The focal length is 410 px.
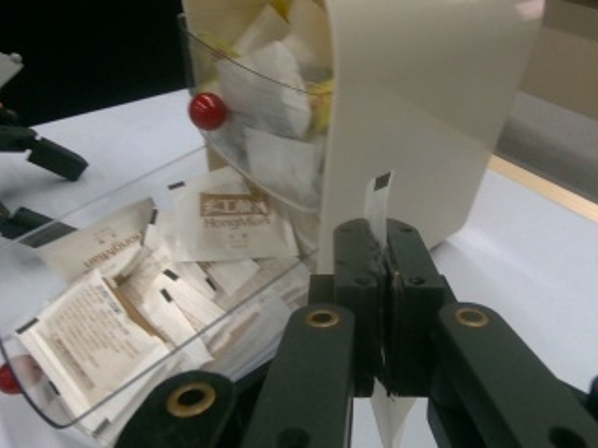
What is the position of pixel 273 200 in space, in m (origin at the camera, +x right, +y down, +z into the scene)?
(-0.015, -0.015, 0.255)

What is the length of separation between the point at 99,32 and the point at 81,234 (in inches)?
16.40

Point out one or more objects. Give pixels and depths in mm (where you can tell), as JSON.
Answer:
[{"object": "door", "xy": [23, 280], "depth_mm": 282}, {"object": "dispenser", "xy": [425, 112], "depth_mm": 189}, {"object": "thin white sachet", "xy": [378, 198]}]

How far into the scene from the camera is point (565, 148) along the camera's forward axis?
1678mm

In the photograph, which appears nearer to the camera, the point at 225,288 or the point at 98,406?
the point at 98,406

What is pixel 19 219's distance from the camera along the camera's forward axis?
0.910ft

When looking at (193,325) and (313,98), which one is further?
(193,325)

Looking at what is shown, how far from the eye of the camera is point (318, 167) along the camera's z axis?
0.564 ft

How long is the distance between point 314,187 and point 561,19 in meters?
1.630

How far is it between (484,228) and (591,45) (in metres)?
1.420

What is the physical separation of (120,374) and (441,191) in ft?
0.659

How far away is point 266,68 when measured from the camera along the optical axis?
6.41 inches

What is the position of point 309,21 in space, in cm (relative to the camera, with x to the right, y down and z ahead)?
(0.6, -10.2, 20.4)

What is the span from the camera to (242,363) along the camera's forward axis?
0.719ft

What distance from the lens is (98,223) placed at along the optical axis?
0.249 m

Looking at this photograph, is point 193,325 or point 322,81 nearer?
point 322,81

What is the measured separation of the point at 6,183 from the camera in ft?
1.202

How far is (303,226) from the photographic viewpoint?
24.4 cm
